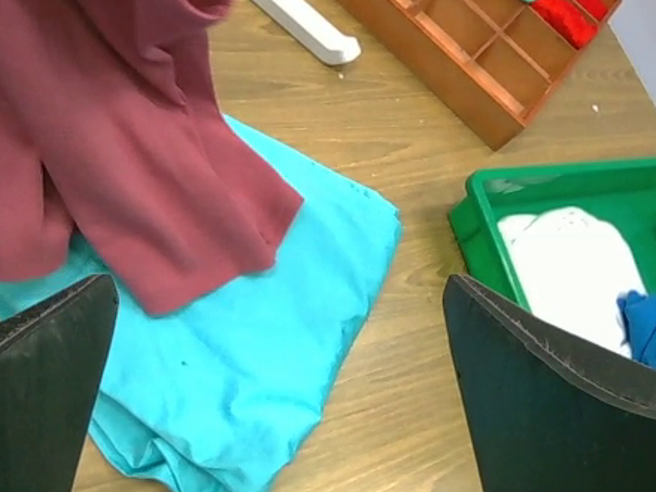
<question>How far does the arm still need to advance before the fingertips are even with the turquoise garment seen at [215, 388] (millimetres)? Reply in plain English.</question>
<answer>It's 81 mm.</answer>
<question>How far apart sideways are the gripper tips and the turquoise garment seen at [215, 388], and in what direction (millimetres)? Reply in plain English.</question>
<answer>Probably 52 mm to the left.</answer>
